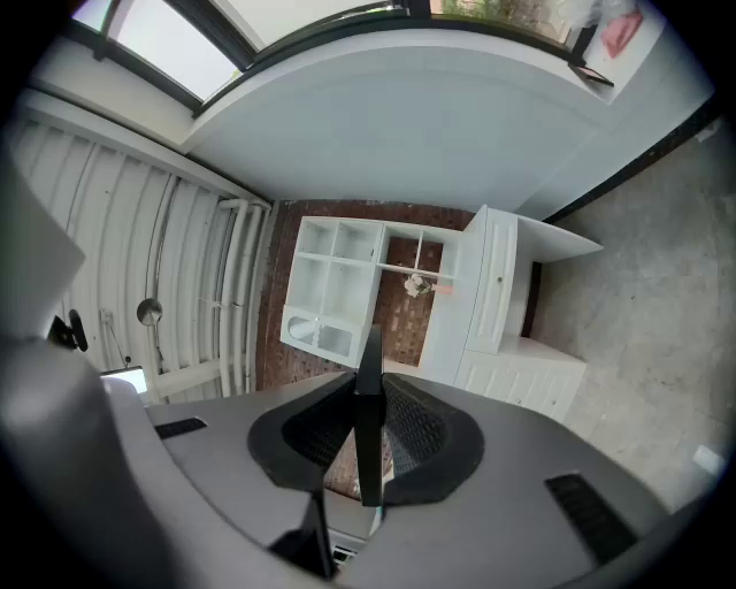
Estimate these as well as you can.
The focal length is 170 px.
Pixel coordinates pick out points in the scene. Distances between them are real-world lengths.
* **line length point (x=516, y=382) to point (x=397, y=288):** 1.0 metres
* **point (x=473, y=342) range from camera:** 0.6 metres
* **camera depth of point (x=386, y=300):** 1.4 metres
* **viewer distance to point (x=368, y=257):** 1.3 metres
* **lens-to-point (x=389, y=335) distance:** 1.4 metres
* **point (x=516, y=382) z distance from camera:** 0.6 metres
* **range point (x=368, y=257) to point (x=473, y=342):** 0.9 metres
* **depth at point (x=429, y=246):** 1.3 metres
